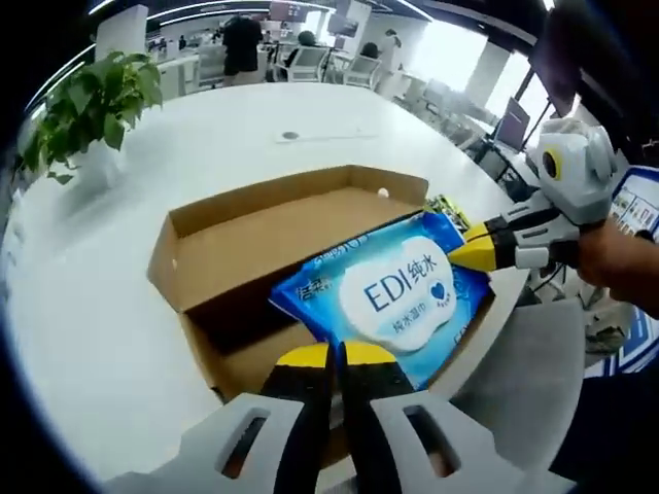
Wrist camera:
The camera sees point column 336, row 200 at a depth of 31.5 cm.
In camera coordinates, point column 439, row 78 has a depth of 331.5 cm.
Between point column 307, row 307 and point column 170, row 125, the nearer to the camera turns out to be point column 307, row 307.
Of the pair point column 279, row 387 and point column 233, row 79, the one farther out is point column 233, row 79.
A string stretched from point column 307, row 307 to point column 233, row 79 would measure 303.0 cm.
